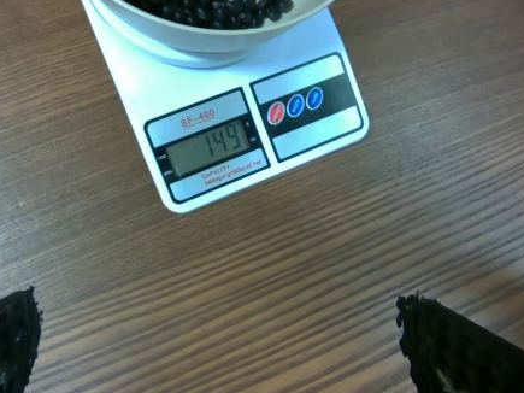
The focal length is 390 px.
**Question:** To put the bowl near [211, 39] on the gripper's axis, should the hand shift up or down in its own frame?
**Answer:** up

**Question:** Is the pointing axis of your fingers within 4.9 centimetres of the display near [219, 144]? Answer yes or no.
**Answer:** yes

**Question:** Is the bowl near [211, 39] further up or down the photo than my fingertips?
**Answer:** up

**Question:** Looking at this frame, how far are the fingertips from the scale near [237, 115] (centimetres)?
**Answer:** 17.4

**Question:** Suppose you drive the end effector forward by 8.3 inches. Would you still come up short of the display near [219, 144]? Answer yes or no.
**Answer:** no

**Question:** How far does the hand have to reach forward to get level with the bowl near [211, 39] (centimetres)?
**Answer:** 11.6

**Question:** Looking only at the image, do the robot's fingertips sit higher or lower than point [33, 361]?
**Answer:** higher

